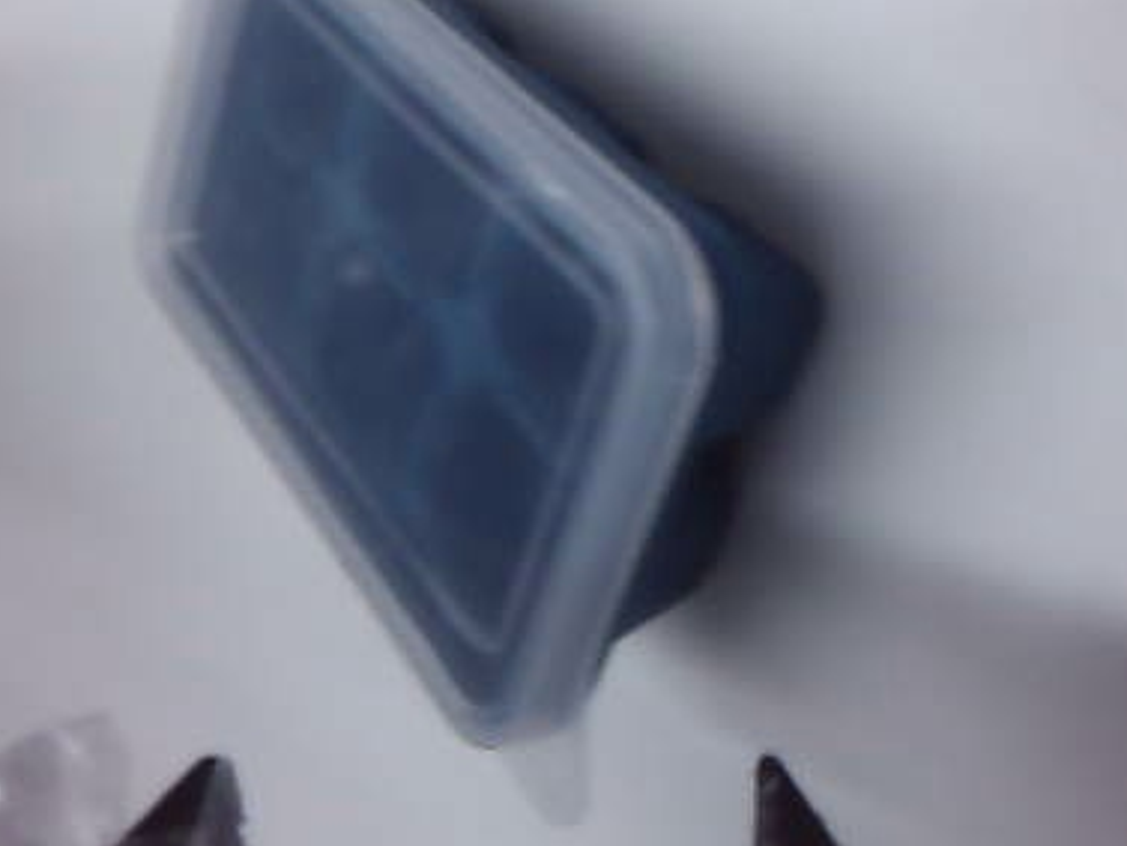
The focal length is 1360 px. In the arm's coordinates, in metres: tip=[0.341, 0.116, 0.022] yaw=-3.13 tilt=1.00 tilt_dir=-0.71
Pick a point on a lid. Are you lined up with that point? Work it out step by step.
Lid: at (449, 309)
Spot straight below the gripper: (1076, 627)
Gap right in the image: about -0.066 m
Gap up in the image: about 0.032 m
Image right, in the arm's axes = (cos(yaw), sin(yaw)) = (cos(-3.13), sin(-3.13)) = (-1.000, -0.012)
Image up, in the arm's axes = (-sin(yaw), cos(yaw)) = (0.012, -1.000)
Move = gap right * image right + gap up * image up = -0.066 * (-1.000, -0.012) + 0.032 * (0.012, -1.000) = (0.066, -0.031) m
New position = tip + move = (0.341, 0.116) + (0.066, -0.031) = (0.407, 0.085) m
Length of the move = sqrt(0.066^2 + (-0.031)^2) = 0.073 m
Lined up (within 0.02 m)? 0.073 >= 0.02, so no
